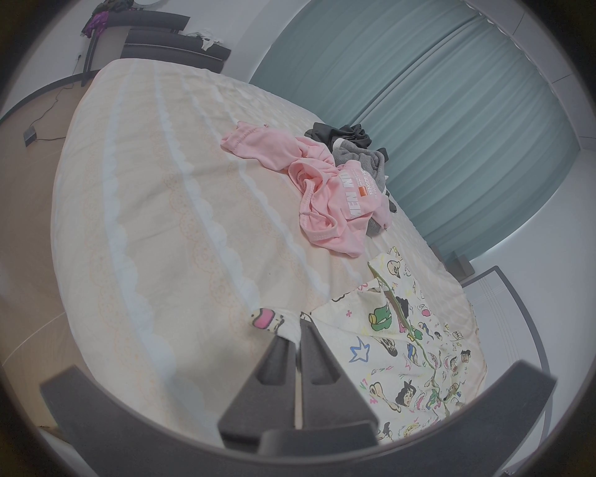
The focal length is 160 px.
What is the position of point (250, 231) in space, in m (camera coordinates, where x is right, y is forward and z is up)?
(-0.046, 0.158, 0.007)

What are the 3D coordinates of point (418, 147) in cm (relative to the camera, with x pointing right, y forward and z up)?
(102.8, 104.4, 77.1)

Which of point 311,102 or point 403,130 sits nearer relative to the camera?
point 403,130

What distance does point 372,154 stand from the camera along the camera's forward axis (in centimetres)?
34.1

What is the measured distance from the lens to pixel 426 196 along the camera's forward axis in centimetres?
115.6

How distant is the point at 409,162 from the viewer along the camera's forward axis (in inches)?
44.69

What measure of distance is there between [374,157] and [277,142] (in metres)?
0.244

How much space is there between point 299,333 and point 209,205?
0.136 m

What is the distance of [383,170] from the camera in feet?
1.115

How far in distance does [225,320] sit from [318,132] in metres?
0.571

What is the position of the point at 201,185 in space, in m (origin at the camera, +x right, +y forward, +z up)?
(-0.098, 0.147, 0.054)

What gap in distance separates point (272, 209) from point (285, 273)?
8.5 cm

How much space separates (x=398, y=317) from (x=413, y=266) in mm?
320

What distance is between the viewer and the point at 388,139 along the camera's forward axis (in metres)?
1.152

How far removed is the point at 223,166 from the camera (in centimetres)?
18.1

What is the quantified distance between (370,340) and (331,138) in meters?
0.550

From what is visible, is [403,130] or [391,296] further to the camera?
[403,130]

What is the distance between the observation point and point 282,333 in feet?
0.234

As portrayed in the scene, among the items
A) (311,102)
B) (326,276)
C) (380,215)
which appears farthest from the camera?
(311,102)

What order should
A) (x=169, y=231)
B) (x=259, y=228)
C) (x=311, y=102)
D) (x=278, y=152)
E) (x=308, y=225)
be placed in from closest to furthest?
(x=169, y=231)
(x=259, y=228)
(x=308, y=225)
(x=278, y=152)
(x=311, y=102)

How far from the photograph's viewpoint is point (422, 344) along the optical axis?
0.702 ft

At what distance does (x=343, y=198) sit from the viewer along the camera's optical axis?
25.9 centimetres

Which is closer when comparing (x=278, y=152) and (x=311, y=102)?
(x=278, y=152)
